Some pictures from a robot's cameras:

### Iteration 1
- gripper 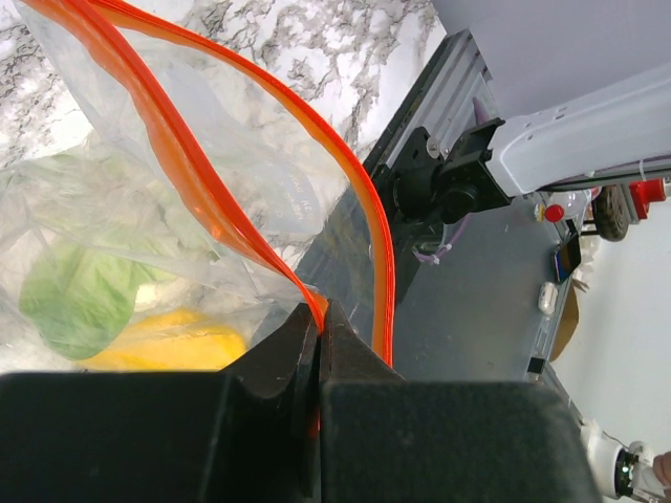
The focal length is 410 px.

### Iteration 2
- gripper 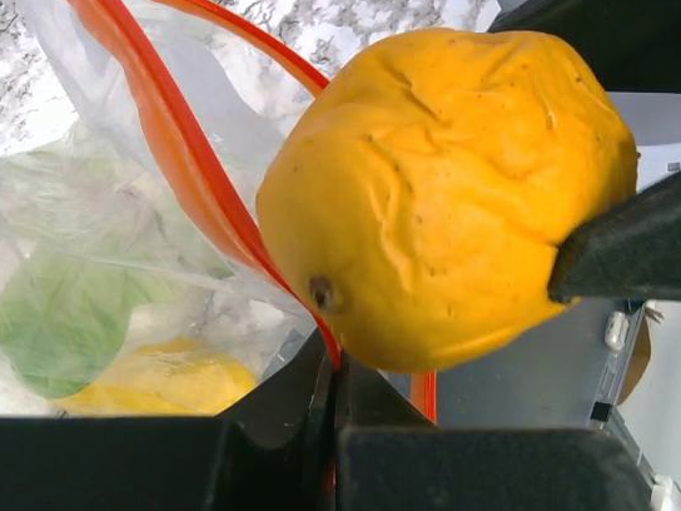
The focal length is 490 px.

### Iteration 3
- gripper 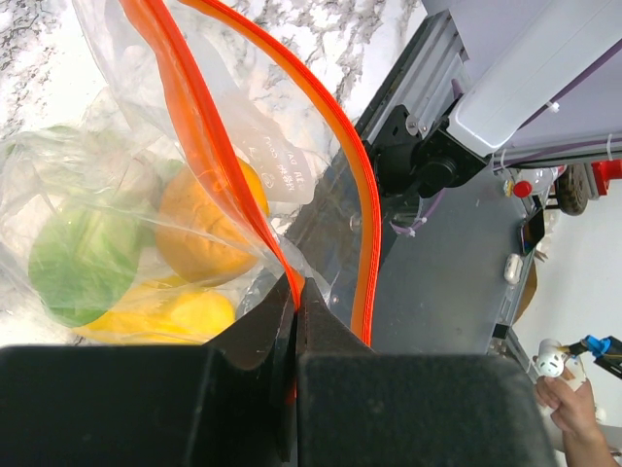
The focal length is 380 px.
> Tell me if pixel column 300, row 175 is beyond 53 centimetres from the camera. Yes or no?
No
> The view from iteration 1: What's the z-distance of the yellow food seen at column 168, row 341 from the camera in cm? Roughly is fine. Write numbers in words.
Twenty-eight centimetres
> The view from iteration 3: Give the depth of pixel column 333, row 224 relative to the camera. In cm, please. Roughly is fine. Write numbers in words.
Forty-four centimetres
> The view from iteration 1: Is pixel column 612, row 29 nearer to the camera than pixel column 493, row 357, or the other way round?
Pixel column 612, row 29
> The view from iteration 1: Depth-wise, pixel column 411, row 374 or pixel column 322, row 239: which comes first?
Pixel column 322, row 239
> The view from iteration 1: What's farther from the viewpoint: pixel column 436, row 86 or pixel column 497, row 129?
Pixel column 436, row 86
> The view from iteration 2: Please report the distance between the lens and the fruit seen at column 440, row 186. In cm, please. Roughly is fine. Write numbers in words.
Seven centimetres
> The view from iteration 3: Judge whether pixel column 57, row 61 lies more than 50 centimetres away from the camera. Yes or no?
No
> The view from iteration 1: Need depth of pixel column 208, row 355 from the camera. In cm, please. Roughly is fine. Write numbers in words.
Twenty-nine centimetres
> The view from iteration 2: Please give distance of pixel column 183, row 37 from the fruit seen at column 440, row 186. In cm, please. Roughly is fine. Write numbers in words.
Thirty-three centimetres
